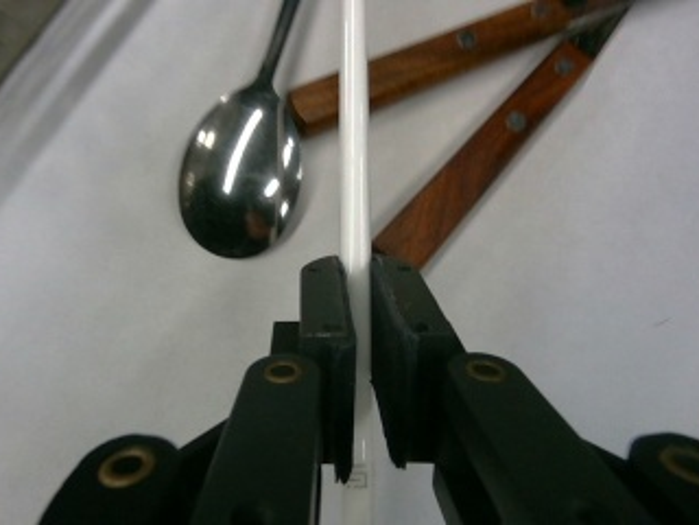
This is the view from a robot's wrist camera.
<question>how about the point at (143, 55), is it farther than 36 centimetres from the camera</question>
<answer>No</answer>
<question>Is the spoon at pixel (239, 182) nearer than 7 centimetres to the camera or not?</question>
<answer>No</answer>
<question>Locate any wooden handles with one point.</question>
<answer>(464, 165)</answer>
